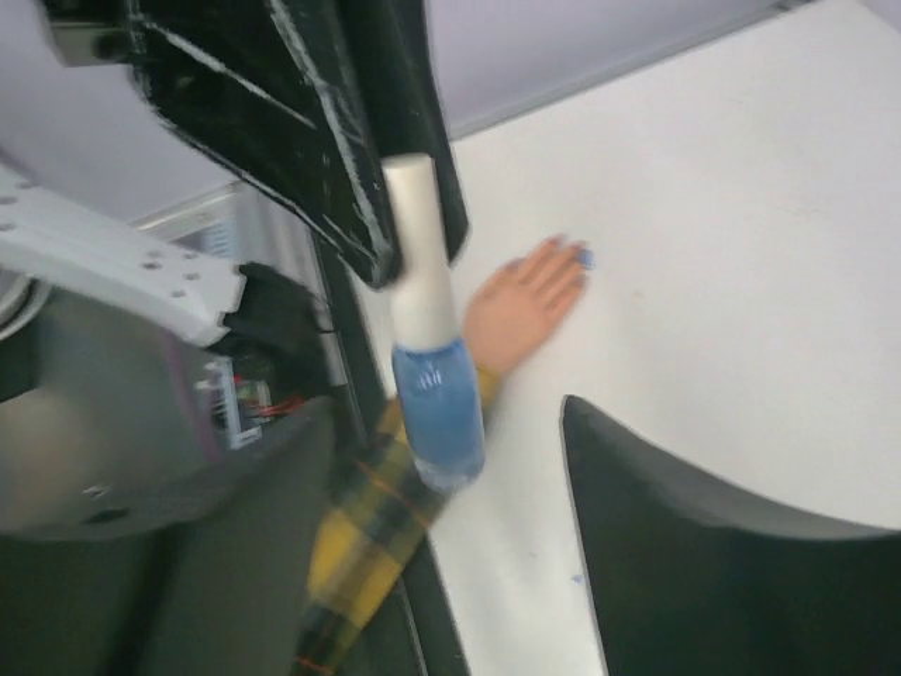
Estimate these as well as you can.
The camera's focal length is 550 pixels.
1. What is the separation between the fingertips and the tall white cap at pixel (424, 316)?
The distance from the fingertips to the tall white cap at pixel (424, 316) is 32 mm.
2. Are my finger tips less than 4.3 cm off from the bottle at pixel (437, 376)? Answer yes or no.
yes
